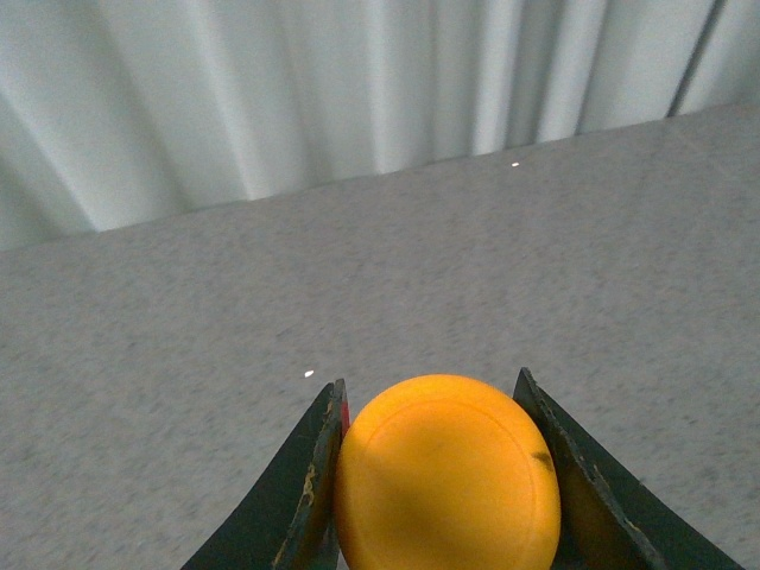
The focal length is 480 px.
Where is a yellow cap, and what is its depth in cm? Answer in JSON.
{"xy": [447, 480], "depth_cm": 7.6}
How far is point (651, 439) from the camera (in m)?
0.31
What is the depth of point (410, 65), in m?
0.46
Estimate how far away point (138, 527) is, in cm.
29.4
